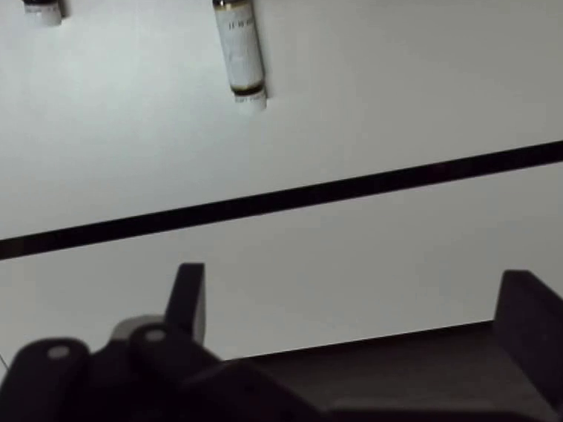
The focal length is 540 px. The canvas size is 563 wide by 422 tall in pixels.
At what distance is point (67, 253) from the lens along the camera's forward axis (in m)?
0.452

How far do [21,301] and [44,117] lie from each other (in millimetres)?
180

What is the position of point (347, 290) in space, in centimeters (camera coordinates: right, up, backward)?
(5.9, -7.2, -49.2)

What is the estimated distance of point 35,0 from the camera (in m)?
0.336

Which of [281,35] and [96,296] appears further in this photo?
[96,296]

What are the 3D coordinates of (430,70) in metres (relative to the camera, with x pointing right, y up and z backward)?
(0.106, 0.100, -0.397)

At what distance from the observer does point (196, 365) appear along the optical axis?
10.2cm

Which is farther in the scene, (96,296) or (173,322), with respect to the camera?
(96,296)

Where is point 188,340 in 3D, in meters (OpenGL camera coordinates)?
(-0.020, -0.027, -0.113)

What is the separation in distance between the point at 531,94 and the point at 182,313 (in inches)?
14.51

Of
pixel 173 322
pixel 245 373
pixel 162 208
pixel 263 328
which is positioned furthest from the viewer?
pixel 263 328

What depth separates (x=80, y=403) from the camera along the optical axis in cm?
9.9

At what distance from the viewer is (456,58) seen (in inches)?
15.54

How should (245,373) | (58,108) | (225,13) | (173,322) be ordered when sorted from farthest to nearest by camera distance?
(58,108) → (225,13) → (173,322) → (245,373)

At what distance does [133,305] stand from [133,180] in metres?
0.126

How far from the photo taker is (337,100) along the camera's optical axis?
1.324 ft

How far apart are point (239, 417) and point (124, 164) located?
0.358m

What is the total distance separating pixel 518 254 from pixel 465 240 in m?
0.051

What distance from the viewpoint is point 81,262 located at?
1.501ft

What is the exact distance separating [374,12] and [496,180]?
0.559ft

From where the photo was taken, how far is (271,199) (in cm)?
44.6

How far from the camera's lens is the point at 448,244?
47.4 cm

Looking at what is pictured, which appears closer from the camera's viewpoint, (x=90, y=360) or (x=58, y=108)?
(x=90, y=360)
